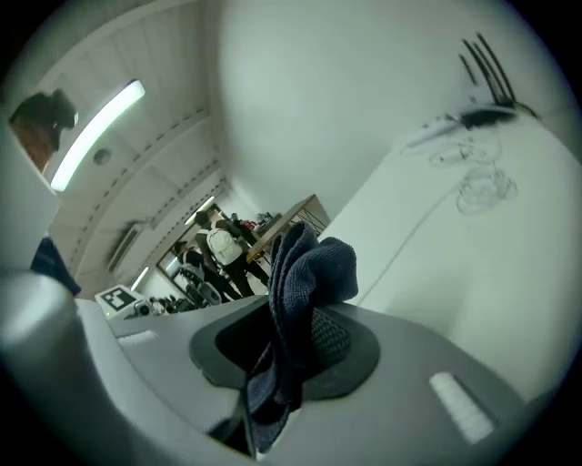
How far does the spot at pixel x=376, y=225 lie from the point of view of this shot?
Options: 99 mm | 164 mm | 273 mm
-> 273 mm
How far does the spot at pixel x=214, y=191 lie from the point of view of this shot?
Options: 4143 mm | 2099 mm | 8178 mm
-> 4143 mm
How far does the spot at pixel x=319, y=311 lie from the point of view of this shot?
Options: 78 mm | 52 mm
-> 78 mm
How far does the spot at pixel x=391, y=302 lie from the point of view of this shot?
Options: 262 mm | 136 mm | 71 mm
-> 136 mm
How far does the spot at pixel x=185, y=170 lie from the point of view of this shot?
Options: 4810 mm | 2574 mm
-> 2574 mm
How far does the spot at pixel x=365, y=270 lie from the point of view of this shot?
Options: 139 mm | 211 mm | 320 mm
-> 211 mm
